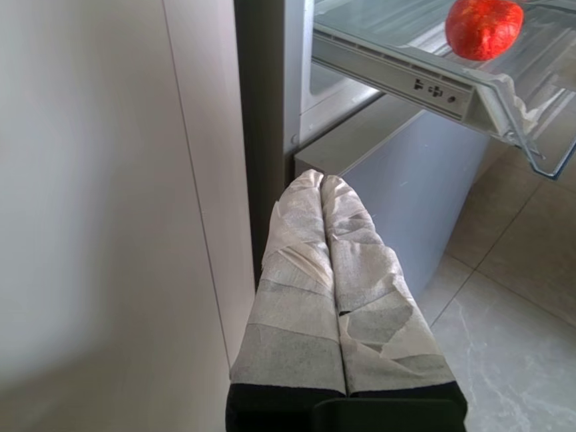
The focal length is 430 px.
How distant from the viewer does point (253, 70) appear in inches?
16.07

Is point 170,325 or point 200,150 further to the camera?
point 170,325

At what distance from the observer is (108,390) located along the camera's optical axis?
0.465 meters

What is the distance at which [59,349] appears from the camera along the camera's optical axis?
1.241 ft

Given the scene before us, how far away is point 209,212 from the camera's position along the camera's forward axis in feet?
1.465

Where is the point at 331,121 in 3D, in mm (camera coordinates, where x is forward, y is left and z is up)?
(508, -49, 111)

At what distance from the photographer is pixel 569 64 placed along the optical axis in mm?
308

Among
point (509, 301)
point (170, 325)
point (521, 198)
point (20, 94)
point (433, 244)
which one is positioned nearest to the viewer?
point (20, 94)

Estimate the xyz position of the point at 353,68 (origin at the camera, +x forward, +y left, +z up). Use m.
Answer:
(0.438, -0.065, 0.149)

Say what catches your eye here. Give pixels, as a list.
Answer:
- drawer (555, 148)

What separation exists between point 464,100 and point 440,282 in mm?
1025

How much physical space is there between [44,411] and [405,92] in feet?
1.485

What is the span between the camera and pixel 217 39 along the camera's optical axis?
339mm

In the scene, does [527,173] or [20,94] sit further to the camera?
[527,173]

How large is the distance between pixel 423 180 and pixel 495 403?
2.333 ft

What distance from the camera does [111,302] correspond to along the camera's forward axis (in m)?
0.400

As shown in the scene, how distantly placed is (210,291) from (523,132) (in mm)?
370

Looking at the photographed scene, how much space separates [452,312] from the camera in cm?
124.3
